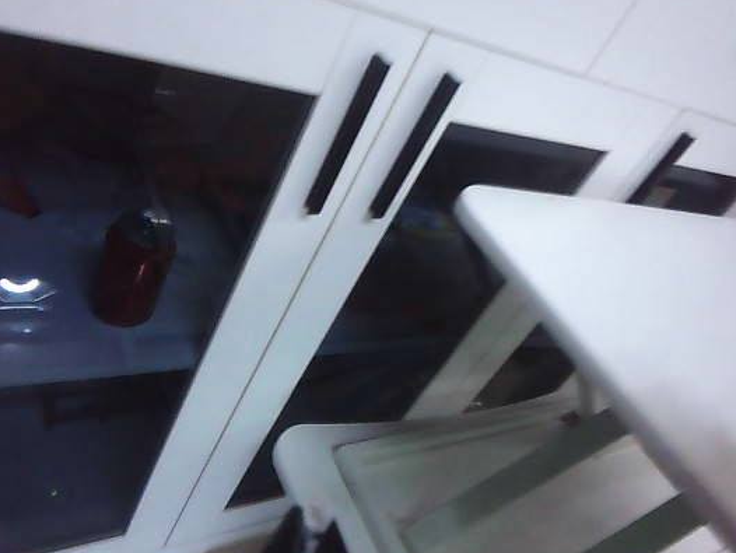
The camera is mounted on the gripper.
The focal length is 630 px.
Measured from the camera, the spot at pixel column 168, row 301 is 27 in away.
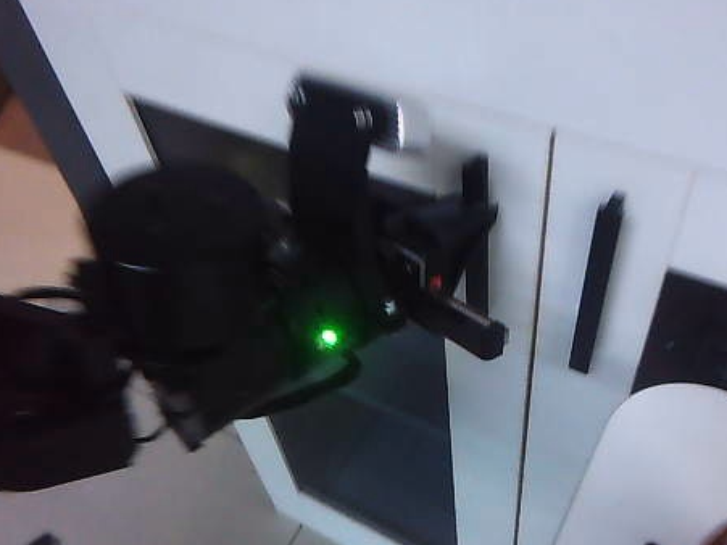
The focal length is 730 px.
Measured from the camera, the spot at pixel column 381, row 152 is 17 in away.
